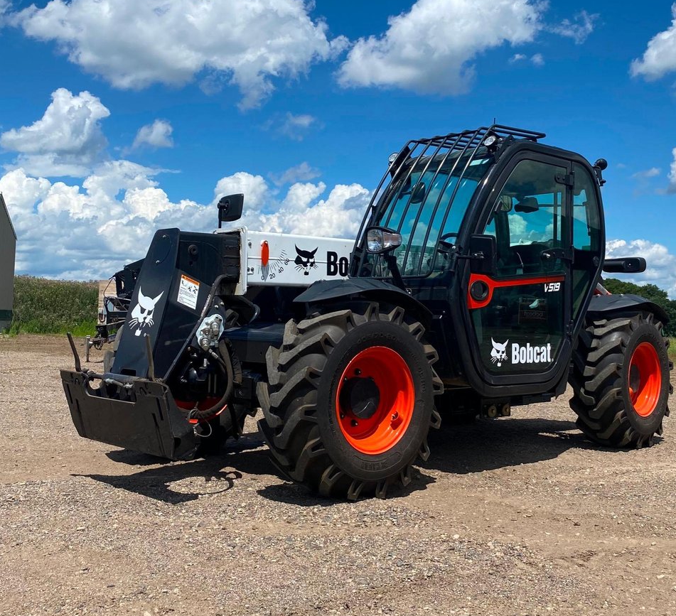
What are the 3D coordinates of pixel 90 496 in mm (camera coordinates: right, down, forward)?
(-1663, 1270, 5634)

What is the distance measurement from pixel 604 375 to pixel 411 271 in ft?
7.08

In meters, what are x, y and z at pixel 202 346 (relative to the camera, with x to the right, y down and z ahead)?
(-0.99, 0.28, 6.12)

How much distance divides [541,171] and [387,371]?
8.15 ft

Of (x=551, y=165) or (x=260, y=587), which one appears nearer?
(x=260, y=587)

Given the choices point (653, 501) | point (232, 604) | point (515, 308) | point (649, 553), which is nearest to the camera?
point (232, 604)

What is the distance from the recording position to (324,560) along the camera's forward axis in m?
4.46

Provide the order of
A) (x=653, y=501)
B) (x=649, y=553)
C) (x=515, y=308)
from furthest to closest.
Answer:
(x=515, y=308) → (x=653, y=501) → (x=649, y=553)

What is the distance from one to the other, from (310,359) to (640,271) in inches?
169

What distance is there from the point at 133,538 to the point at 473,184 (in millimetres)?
3850

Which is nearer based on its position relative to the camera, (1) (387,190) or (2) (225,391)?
(2) (225,391)

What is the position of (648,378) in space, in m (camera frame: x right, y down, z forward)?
(3.10, 0.70, 8.33)

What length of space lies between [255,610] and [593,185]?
17.9ft

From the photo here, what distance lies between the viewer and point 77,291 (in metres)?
38.3

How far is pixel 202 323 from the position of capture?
614 cm

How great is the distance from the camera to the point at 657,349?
26.9ft

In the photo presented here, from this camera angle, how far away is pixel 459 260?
649cm

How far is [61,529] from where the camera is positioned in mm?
4896

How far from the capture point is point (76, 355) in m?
6.35

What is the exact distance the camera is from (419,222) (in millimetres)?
7052

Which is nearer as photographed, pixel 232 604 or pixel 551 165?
pixel 232 604

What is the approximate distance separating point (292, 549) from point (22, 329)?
2657cm

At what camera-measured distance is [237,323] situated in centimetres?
681
